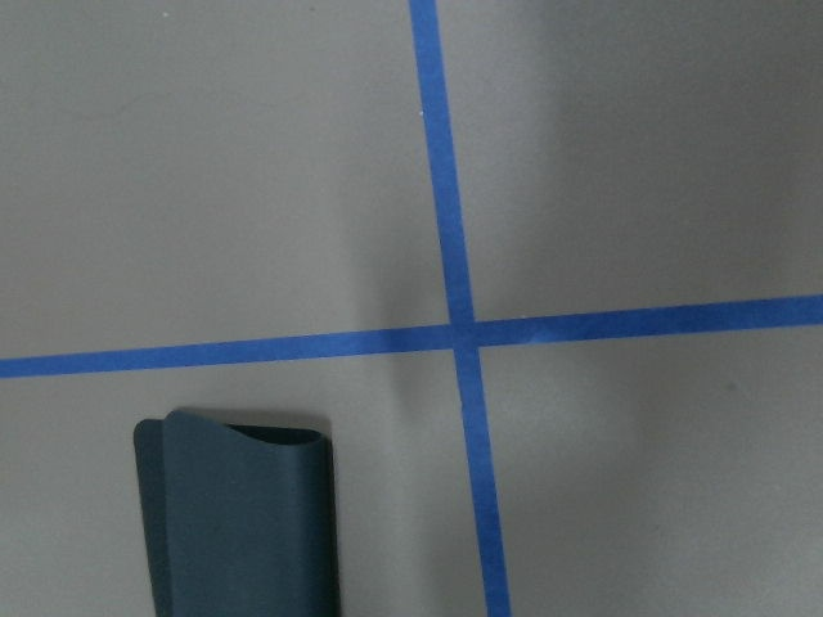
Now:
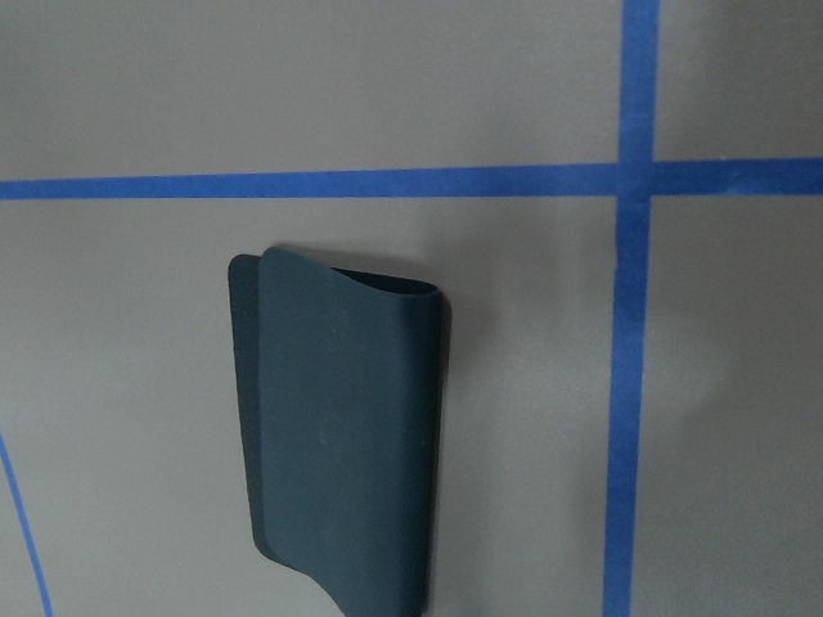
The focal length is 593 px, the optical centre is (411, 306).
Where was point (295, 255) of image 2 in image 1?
[195, 416]
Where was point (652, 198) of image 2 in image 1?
[479, 349]
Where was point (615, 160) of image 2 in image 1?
[448, 322]
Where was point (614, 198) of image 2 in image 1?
[451, 350]
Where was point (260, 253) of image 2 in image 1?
[163, 417]
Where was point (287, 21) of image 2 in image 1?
[178, 224]
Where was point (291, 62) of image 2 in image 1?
[183, 255]
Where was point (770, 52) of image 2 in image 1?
[541, 241]
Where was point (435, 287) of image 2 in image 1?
[319, 433]
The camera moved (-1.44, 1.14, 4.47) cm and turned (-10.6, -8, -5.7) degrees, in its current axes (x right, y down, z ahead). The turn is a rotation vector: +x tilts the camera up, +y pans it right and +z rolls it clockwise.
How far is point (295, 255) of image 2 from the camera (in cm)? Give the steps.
In image 1: (195, 416)
Lens distortion: small
With the camera's turn undone = (195, 416) rotated by (10.6, 8, 5.7) degrees = (283, 286)
Disparity in y = 286 - 255 = 31 px
Pixels from centre = 286 - 306 = -20 px
Depth = (focal length * move down - pixels from centre * move ahead) / disparity = (593 * 1.14 - (-20) * 4.47) / 31 = (676.02 - (-89.4)) / 31 = 765.42 / 31 = 24.7 cm
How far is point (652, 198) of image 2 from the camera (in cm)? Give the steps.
In image 1: (479, 349)
Lens distortion: small
With the camera's turn undone = (479, 349) rotated by (10.6, 8, 5.7) degrees = (566, 250)
Disparity in x = 566 - 652 = -86 px
Pixels from centre = 566 - 411 = 155 px
Depth = (focal length * move right - pixels from centre * move ahead) / disparity = (593 * (-1.44) - 155 * 4.47) / (-86) = (-853.92 - 692.85) / (-86) = -1546.77 / (-86) = 18.0 cm
